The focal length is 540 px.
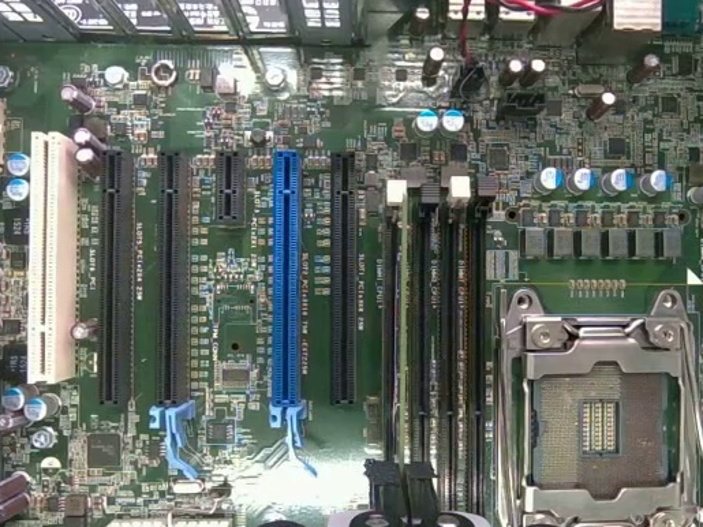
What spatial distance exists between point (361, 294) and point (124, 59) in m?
0.124

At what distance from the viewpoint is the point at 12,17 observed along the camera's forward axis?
18.9 cm

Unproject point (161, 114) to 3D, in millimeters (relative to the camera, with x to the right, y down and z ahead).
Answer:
(-70, -55, 203)

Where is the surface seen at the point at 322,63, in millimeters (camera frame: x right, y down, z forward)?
(-11, -75, 204)

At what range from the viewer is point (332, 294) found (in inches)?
7.81

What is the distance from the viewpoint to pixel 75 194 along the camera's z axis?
7.82 inches

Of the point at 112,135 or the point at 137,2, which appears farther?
the point at 112,135

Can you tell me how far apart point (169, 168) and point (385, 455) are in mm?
131

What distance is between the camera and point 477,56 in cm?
20.2

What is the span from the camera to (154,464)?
7.73 inches

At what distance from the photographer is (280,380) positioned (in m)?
0.191

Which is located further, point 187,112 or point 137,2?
point 187,112

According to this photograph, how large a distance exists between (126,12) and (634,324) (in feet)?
0.692

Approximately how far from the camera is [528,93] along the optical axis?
0.196 metres

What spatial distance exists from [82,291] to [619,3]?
211 mm

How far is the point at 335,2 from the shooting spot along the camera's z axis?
17.5 cm
